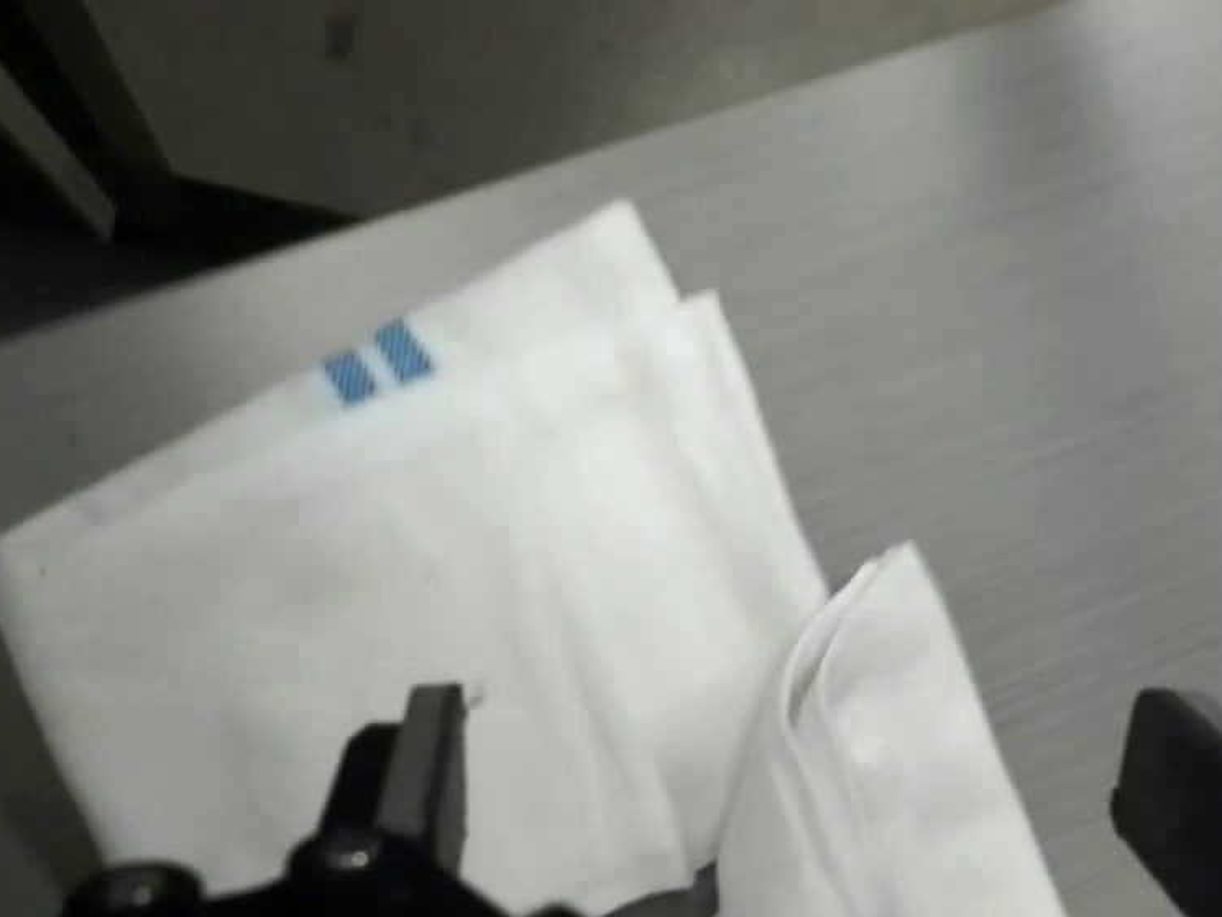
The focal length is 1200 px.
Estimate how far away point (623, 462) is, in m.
0.32
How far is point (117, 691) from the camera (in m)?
0.30
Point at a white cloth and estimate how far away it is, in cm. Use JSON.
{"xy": [879, 868], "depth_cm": 31.8}
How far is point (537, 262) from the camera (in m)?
0.32
